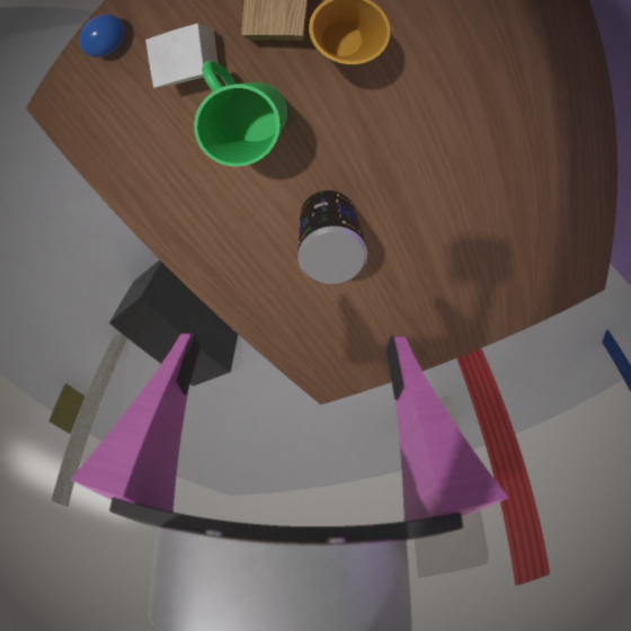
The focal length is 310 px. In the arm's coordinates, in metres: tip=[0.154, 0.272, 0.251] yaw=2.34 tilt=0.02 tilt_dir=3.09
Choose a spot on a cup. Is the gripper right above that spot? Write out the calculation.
Cup: pixel (349, 30)
Where the gripper would land: (302, 166)
Gap right in the image ≈ 0.050 m
Gap up in the image ≈ 0.171 m
Image right, in the arm's axes = (cos(yaw), sin(yaw)) = (cos(2.34), sin(2.34)) = (-0.696, 0.718)
Image up, in the arm's axes = (-sin(yaw), cos(yaw)) = (-0.718, -0.696)
Move = gap right × image right + gap up × image up = 0.050 × (-0.696, 0.718) + 0.171 × (-0.718, -0.696) = (-0.158, -0.083) m
Target = tip + move = (0.154, 0.272) + (-0.158, -0.083) = (-0.004, 0.189) m
Distance to move = √((-0.158)² + (-0.083)²) = 0.178 m
Lined up (within 0.02 m)? 0.178 ≥ 0.02, so no
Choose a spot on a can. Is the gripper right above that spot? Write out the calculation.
Can: pixel (330, 239)
Where the gripper would land: (302, 166)
Gap right in the image ≈ 0.031 m
Gap up in the image ≈ -0.044 m
Image right, in the arm's axes = (cos(yaw), sin(yaw)) = (cos(2.34), sin(2.34)) = (-0.696, 0.718)
Image up, in the arm's axes = (-sin(yaw), cos(yaw)) = (-0.718, -0.696)
Move = gap right × image right + gap up × image up = 0.031 × (-0.696, 0.718) + (-0.044) × (-0.718, -0.696) = (0.010, 0.053) m
Target = tip + move = (0.154, 0.272) + (0.010, 0.053) = (0.164, 0.325) m
Distance to move = √(0.010² + 0.053²) = 0.054 m
Lined up (within 0.02 m)? 0.054 ≥ 0.02, so no
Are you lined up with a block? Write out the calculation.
Block: pixel (274, 19)
Where the gripper would land: (302, 166)
Gap right in the image ≈ -0.025 m
Gap up in the image ≈ 0.176 m
Image right, in the arm's axes = (cos(yaw), sin(yaw)) = (cos(2.34), sin(2.34)) = (-0.696, 0.718)
Image up, in the arm's axes = (-sin(yaw), cos(yaw)) = (-0.718, -0.696)
Move = gap right × image right + gap up × image up = -0.025 × (-0.696, 0.718) + 0.176 × (-0.718, -0.696) = (-0.109, -0.140) m
Target = tip + move = (0.154, 0.272) + (-0.109, -0.140) = (0.045, 0.132) m
Distance to move = √((-0.109)² + (-0.140)²) = 0.177 m
Lined up (within 0.02 m)? 0.177 ≥ 0.02, so no
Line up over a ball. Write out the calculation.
Ball: pixel (108, 42)
Where the gripper would land: (302, 166)
Gap right in the image ≈ -0.210 m
Gap up in the image ≈ 0.192 m
Image right, in the arm's axes = (cos(yaw), sin(yaw)) = (cos(2.34), sin(2.34)) = (-0.696, 0.718)
Image up, in the arm's axes = (-sin(yaw), cos(yaw)) = (-0.718, -0.696)
Move = gap right × image right + gap up × image up = -0.210 × (-0.696, 0.718) + 0.192 × (-0.718, -0.696) = (0.008, -0.284) m
Target = tip + move = (0.154, 0.272) + (0.008, -0.284) = (0.162, -0.012) m
Distance to move = √(0.008² + (-0.284)²) = 0.284 m
Lined up already (within 0.02 m)? 0.284 ≥ 0.02, so no
